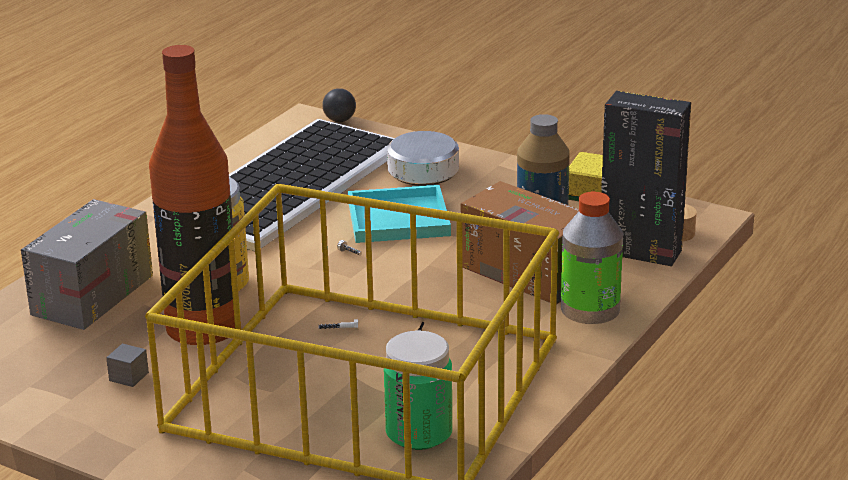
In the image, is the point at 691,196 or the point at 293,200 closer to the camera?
the point at 293,200

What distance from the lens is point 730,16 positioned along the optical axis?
15.095 ft

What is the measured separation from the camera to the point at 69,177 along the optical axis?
12.517 feet

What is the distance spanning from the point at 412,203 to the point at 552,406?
1.423 ft

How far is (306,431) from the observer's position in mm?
1523

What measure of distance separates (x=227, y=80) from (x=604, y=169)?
2.567 metres

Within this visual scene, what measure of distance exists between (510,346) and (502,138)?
89.50 inches

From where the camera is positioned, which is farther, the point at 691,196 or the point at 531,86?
the point at 531,86

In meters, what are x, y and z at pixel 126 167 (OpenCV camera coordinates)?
(-0.667, -0.162, 3.855)

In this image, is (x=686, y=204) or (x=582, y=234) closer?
(x=582, y=234)

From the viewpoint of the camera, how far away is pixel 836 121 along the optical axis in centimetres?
400.6

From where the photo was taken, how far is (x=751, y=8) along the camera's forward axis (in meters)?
4.650

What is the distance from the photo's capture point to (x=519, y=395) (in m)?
1.616

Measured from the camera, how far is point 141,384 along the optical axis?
166.0 centimetres

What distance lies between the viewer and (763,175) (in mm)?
3767

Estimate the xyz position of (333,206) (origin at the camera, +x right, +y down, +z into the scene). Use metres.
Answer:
(-0.104, -0.039, 1.981)

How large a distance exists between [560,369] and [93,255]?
48.4 cm
